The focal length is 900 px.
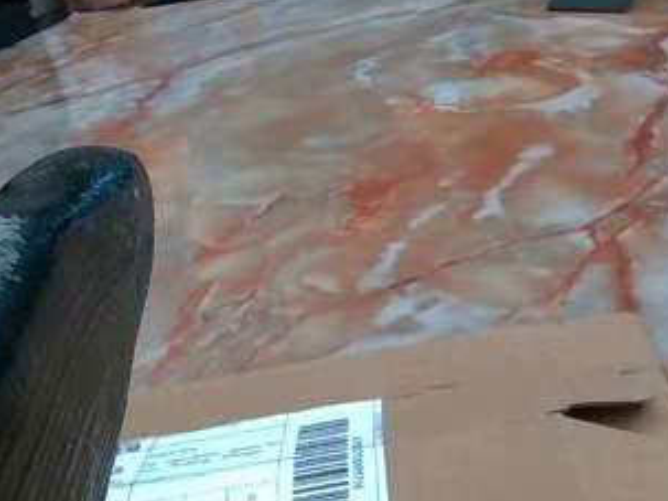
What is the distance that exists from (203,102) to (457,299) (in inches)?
13.52

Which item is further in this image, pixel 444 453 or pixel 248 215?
pixel 248 215

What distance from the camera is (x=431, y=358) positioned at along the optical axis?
0.28 metres

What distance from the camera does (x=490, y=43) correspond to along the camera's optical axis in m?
0.58

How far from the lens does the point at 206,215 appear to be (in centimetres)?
43.9

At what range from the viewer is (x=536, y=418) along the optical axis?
247 millimetres

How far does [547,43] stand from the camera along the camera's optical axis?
553 mm

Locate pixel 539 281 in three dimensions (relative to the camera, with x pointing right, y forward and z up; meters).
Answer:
(0.073, 0.318, -0.011)

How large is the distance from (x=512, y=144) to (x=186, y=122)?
0.789 feet

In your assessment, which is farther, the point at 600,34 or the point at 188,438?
the point at 600,34

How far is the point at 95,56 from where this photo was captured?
2.694 ft

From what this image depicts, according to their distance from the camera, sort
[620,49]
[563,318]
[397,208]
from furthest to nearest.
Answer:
[620,49] > [397,208] > [563,318]

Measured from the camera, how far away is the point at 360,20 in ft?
2.34

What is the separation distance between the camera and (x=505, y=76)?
0.52 metres

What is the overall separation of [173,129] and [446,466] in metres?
0.39

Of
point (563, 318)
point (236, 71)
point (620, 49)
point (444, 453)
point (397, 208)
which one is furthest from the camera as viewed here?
point (236, 71)

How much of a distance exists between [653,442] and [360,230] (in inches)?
7.19

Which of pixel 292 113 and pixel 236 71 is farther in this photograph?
pixel 236 71

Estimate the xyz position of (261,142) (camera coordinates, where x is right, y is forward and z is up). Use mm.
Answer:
(-42, 515, 62)

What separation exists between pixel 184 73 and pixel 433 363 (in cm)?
47.0

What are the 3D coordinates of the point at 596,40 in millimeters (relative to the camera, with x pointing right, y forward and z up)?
(159, 535, 127)

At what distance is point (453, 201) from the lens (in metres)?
0.39

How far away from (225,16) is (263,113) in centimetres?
32.5
